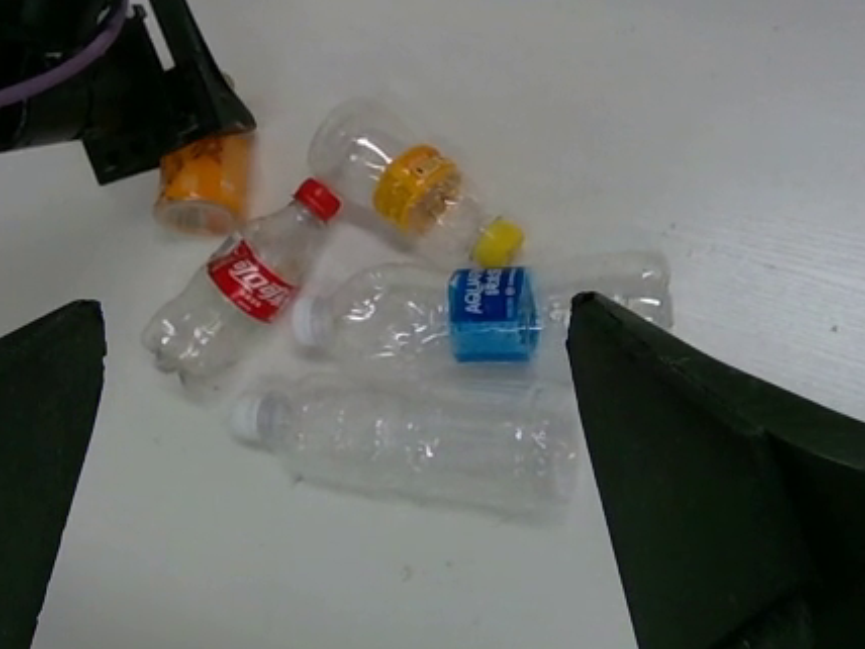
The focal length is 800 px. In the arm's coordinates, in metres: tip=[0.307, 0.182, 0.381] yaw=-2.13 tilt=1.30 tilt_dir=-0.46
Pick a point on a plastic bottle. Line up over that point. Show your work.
Plastic bottle: at (488, 445)
Where the gripper would land: (566, 473)
Offset right in the image ≈ -0.044 m
Offset up in the image ≈ 0.018 m
Image right, in the arm's axes = (cos(yaw), sin(yaw)) = (cos(-2.13), sin(-2.13)) = (-0.531, -0.848)
Image up, in the arm's axes = (-sin(yaw), cos(yaw)) = (0.848, -0.531)
Move = offset right × image right + offset up × image up = -0.044 × (-0.531, -0.848) + 0.018 × (0.848, -0.531) = (0.039, 0.028) m
New position = tip + move = (0.307, 0.182) + (0.039, 0.028) = (0.346, 0.210) m
Length of the move = √(0.039² + 0.028²) = 0.048 m
Lined up already (within 0.02 m)? 0.048 ≥ 0.02, so no
